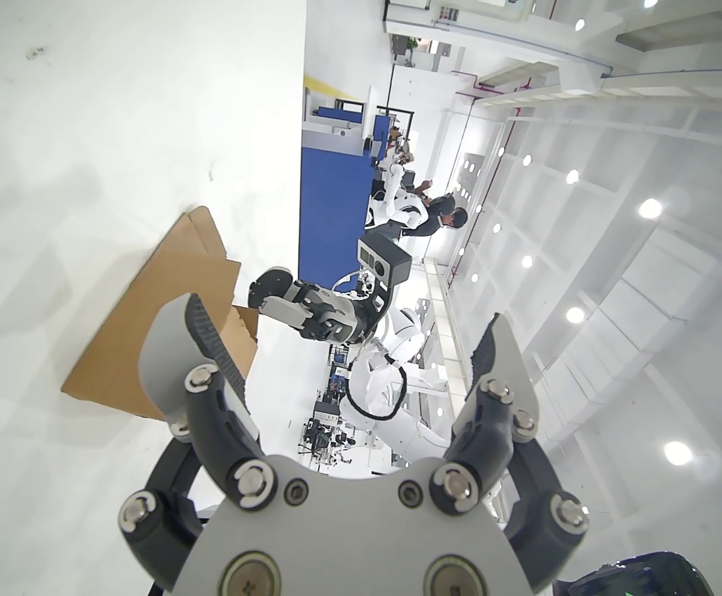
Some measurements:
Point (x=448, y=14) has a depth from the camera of 13.6 feet.
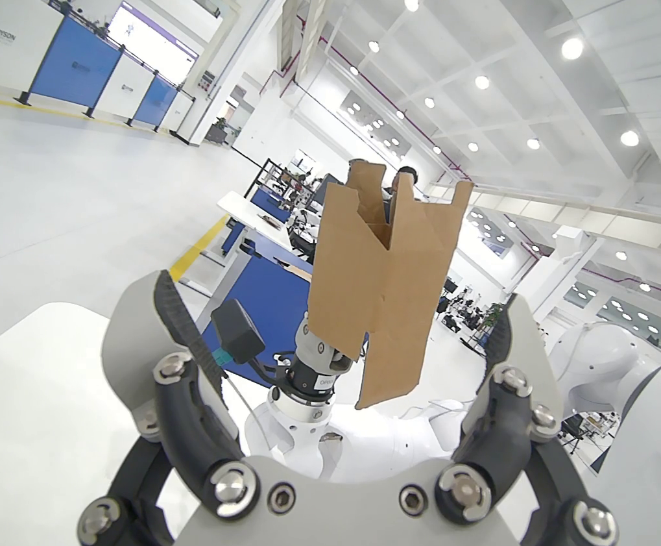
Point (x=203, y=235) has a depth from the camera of 11.0 feet.
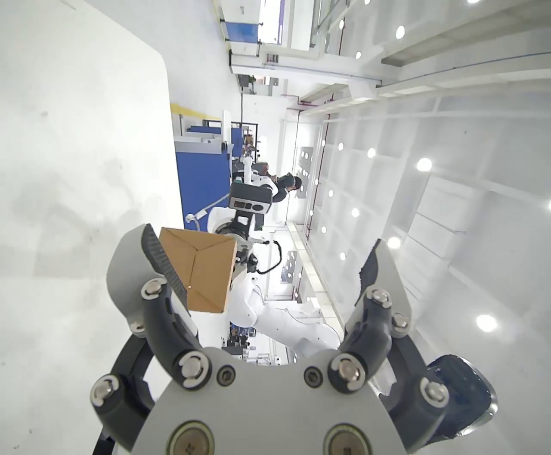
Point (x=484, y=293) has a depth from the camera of 8.5 feet.
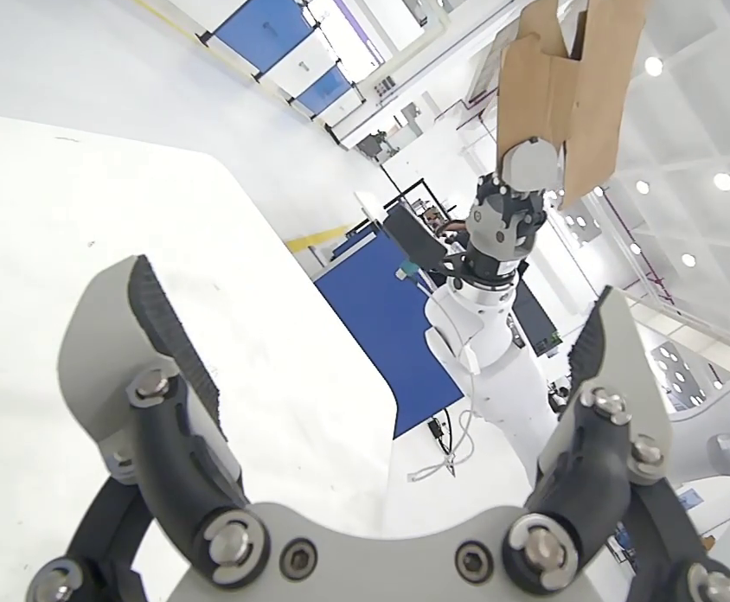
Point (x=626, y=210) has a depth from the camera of 20.1 feet.
